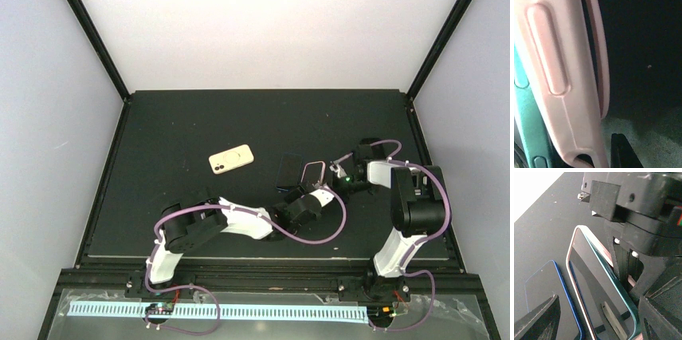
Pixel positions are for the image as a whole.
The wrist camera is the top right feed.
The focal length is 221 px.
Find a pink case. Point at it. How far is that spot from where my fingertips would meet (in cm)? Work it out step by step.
Where the fingertips would meet: pixel (601, 146), depth ≈ 9.6 cm
Pink case: pixel (546, 35), depth ≈ 4.6 cm
Ahead = object depth - fingertip depth = 4.6 - 9.6 = -5.0 cm
Right of the fingertips ≈ -1.3 cm
Down from the fingertips ≈ -4.0 cm
Total distance = √(ahead² + right² + down²) = √((-5.0)² + (-1.3)² + (-4.0)²) = 6.5 cm
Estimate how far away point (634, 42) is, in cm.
8.5
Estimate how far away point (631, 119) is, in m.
0.106
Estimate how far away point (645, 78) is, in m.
0.088
